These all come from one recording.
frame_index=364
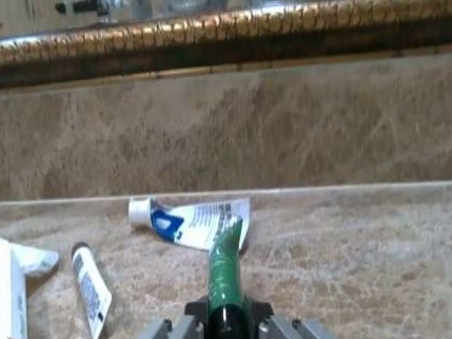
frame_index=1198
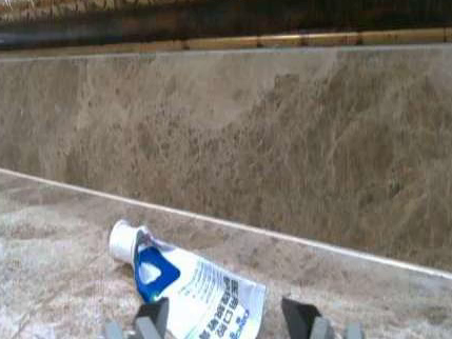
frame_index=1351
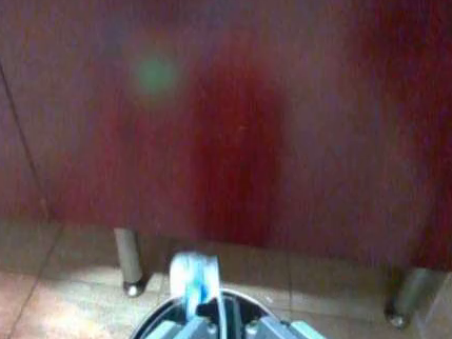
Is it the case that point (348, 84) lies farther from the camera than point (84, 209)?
no
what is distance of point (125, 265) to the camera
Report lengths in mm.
655mm
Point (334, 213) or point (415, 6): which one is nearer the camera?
point (415, 6)
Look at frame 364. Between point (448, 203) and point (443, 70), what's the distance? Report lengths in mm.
120mm
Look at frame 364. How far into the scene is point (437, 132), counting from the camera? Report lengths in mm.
441mm
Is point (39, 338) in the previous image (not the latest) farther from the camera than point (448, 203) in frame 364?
no
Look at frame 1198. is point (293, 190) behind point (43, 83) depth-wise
no
